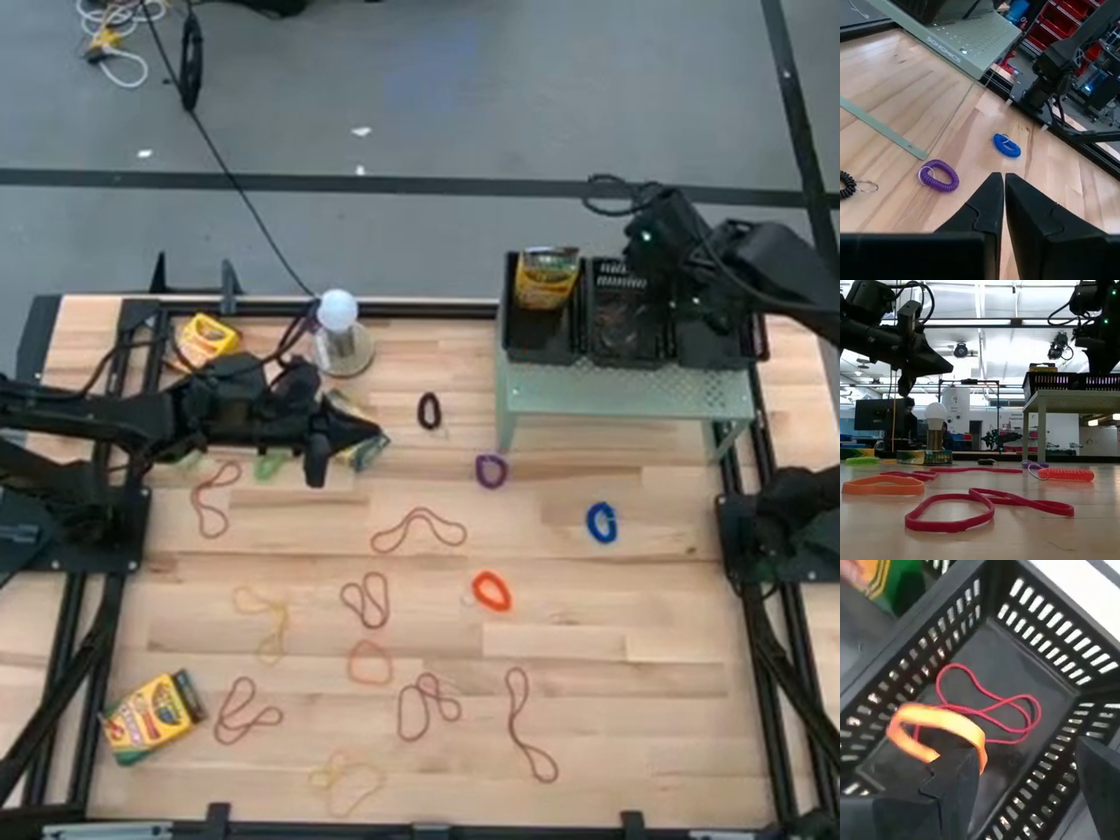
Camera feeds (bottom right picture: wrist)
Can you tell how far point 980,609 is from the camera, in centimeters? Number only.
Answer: 15.6
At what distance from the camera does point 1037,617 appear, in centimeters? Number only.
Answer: 14.6
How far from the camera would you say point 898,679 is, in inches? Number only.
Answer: 5.1
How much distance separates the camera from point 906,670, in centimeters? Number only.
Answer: 13.1
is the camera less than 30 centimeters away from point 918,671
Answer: yep
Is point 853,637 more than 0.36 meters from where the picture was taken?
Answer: nope
